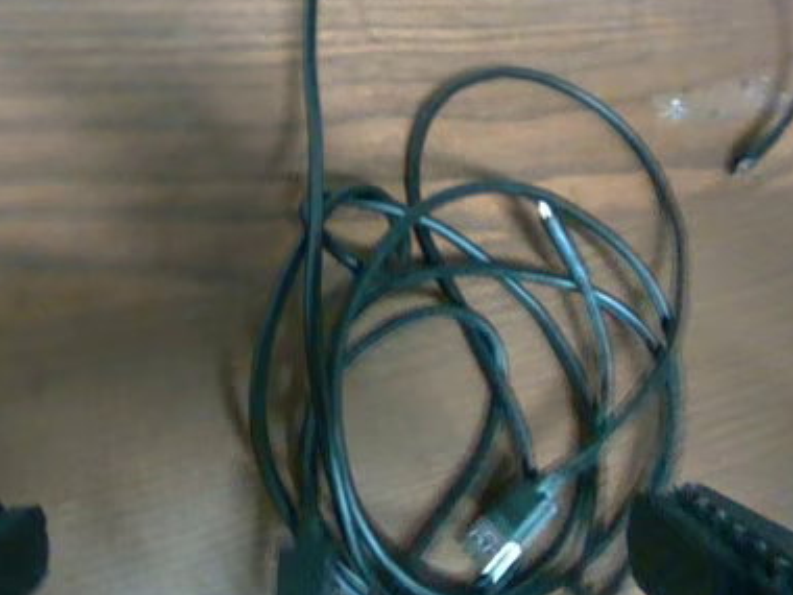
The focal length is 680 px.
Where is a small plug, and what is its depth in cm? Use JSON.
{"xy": [506, 531], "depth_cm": 20.2}
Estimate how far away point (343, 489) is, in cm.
18.4
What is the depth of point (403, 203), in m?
0.234
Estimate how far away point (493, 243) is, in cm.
24.2
